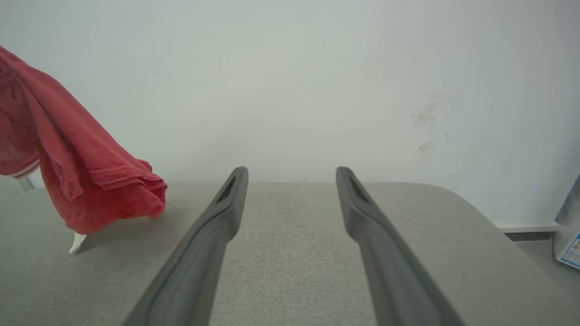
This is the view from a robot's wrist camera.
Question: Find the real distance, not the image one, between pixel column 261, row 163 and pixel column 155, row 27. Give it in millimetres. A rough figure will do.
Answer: The distance separating pixel column 261, row 163 and pixel column 155, row 27 is roughly 457 millimeters.

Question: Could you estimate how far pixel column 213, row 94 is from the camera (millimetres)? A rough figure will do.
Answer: Measured from the camera, pixel column 213, row 94 is 616 millimeters away.

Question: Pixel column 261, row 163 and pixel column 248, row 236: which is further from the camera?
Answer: Looking at pixel column 261, row 163 and pixel column 248, row 236, the one further back is pixel column 261, row 163.

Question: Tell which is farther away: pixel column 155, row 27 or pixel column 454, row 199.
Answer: Comparing pixel column 454, row 199 and pixel column 155, row 27, the more distant object is pixel column 155, row 27.

